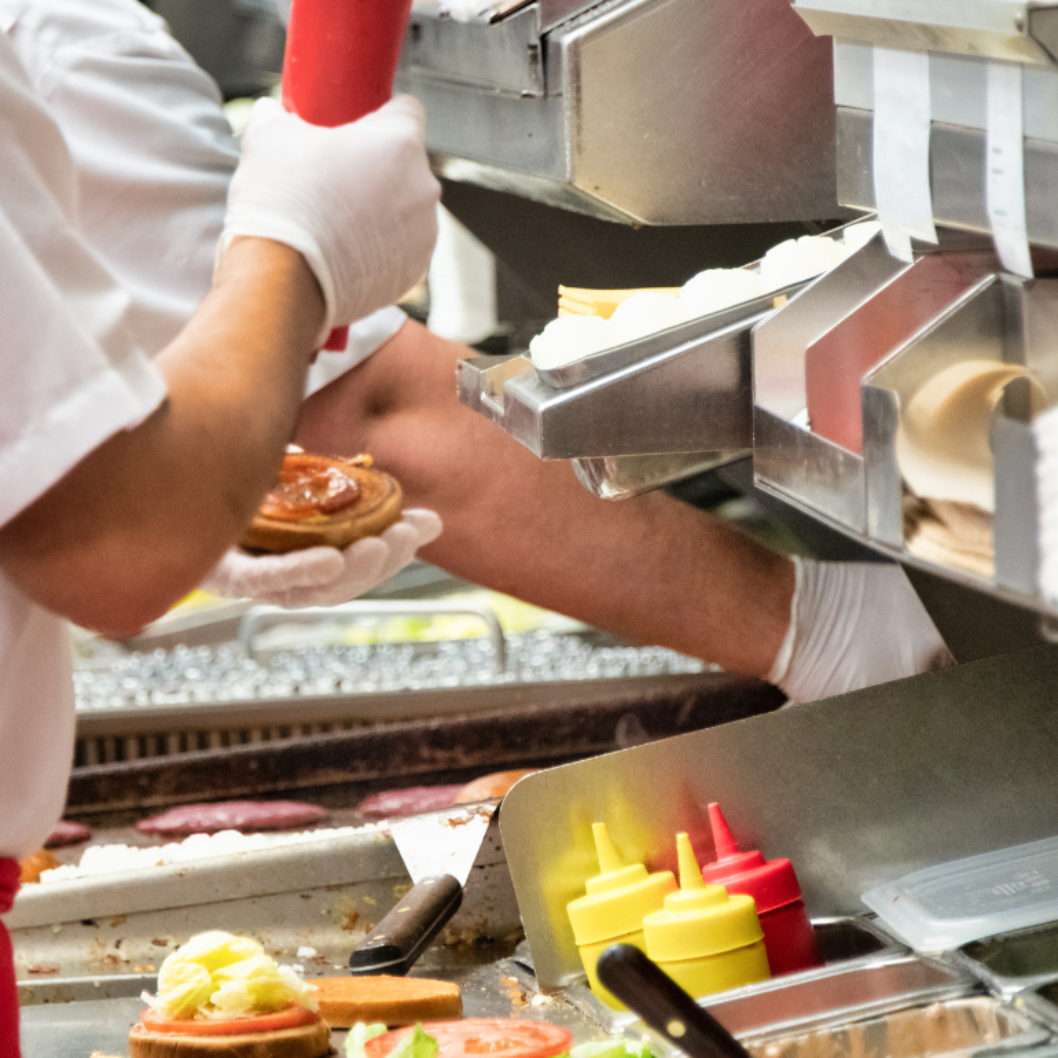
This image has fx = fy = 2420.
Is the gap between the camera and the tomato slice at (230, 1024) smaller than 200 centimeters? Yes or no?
Yes.
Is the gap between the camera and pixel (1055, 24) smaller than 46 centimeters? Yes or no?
No.
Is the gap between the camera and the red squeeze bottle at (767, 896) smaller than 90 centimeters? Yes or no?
No.
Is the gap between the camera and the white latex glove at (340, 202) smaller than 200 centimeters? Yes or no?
Yes.
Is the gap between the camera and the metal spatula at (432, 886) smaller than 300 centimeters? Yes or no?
Yes.
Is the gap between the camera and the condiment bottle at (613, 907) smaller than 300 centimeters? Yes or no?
Yes.
